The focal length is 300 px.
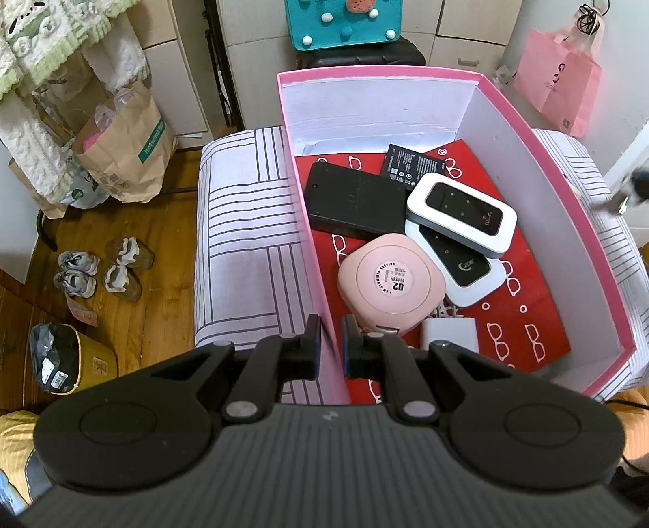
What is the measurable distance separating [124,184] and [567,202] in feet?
3.446

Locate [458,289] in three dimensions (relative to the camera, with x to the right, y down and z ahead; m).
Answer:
(0.103, 0.031, 0.222)

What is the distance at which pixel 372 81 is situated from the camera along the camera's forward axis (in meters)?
0.238

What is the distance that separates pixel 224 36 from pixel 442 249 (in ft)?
2.936

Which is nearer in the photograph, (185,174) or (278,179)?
(278,179)

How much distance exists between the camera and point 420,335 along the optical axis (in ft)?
0.677

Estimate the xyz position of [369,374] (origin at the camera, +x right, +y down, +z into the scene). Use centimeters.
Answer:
(1.4, 4.2, 9.6)

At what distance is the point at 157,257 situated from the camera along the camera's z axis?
978mm

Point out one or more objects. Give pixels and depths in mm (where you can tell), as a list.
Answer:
- black battery (413,162): 287 mm
- white charger (448,334)
- black power bank (357,202): 249 mm
- open pink box (308,243)
- pink rounded case (391,282): 211 mm
- paper bag (125,150): 724 mm

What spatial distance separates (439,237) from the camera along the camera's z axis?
24.4cm

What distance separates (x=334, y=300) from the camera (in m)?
0.226

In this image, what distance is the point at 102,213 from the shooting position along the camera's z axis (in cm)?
106.8

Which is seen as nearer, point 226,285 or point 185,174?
point 226,285

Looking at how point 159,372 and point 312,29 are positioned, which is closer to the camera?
point 159,372

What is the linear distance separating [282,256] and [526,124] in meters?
0.245

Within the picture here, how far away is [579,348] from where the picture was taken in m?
0.175

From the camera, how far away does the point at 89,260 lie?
901 millimetres

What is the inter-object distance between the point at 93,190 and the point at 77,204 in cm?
9.6
